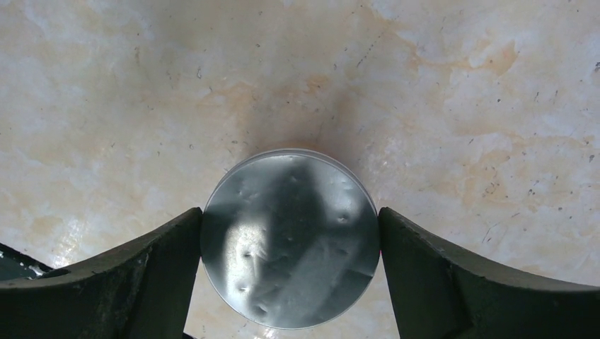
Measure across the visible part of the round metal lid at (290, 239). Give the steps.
Physical span ≈ 7.9 cm
Opposite edges: (201, 239), (378, 239)
Span in the image = 378 - 201 = 177 px
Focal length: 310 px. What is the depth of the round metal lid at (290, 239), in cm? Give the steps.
Distance = focal length · physical span / span in the image = 310 · 7.9 / 177 = 13.8 cm
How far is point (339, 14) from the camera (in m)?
0.179
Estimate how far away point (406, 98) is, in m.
0.189
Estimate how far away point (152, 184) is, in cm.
20.6
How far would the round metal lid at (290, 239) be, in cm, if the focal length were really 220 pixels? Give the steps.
Distance = focal length · physical span / span in the image = 220 · 7.9 / 177 = 9.8 cm
